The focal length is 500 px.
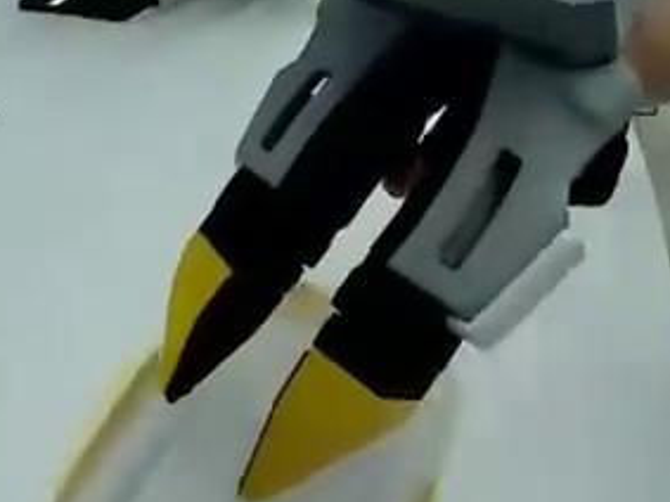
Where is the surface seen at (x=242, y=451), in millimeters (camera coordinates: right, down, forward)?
(-42, 92, 215)

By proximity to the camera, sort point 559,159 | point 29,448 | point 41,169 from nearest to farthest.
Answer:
point 559,159 < point 29,448 < point 41,169

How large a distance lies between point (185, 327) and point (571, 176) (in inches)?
4.07

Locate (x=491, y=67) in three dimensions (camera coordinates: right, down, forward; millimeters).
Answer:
(35, -42, 104)

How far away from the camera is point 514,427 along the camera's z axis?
25.8 centimetres

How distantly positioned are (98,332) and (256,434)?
0.322 ft

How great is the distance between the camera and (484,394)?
0.878ft

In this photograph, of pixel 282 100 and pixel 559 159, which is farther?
pixel 282 100

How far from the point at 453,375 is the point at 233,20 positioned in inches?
17.37

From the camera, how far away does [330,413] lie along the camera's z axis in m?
0.10

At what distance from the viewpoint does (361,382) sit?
10.0 centimetres

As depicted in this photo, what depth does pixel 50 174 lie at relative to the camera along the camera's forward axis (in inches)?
11.87

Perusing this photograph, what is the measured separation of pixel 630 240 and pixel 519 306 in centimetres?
40.7

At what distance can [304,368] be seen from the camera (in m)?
0.11

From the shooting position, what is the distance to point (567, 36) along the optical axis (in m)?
0.08

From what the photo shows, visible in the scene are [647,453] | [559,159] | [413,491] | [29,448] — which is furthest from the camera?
[647,453]

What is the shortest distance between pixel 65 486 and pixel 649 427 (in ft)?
1.16

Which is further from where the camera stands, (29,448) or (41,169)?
(41,169)

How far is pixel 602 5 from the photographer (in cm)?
6.9

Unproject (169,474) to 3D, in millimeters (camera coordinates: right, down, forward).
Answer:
(-74, 99, 199)

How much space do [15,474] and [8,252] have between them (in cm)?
13.7

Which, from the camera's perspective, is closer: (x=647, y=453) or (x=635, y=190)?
(x=647, y=453)

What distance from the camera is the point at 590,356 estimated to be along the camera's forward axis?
12.11 inches
